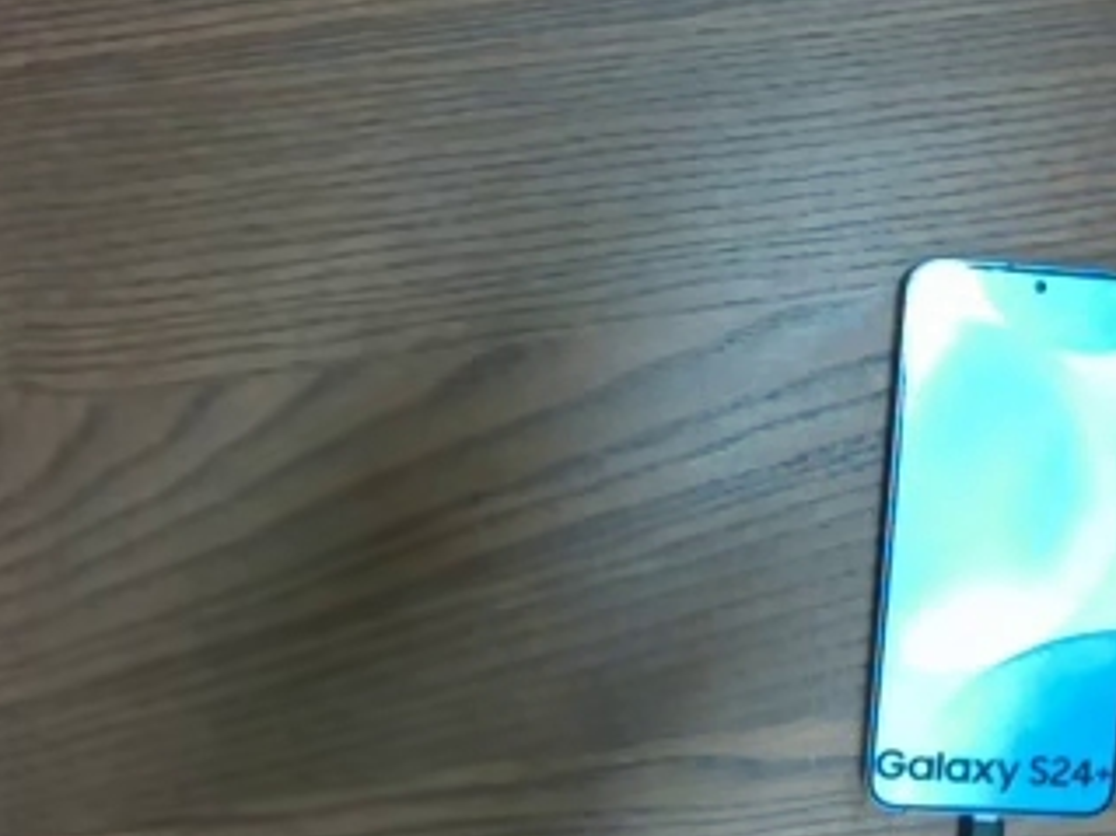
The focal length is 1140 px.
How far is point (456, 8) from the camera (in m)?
0.31
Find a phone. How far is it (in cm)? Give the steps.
Location: (1026, 337)
Endpoints: (995, 814), (1037, 266)
Apparent span = sqrt((1037 - 995)**2 + (814 - 266)**2) = 550 px
Actual span ~ 15.8 cm
Distance from the camera = focal length * actual span / apparent span = 1140 * 15.8 / 550 = 32.7 cm
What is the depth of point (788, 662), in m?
0.33
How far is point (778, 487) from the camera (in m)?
0.33
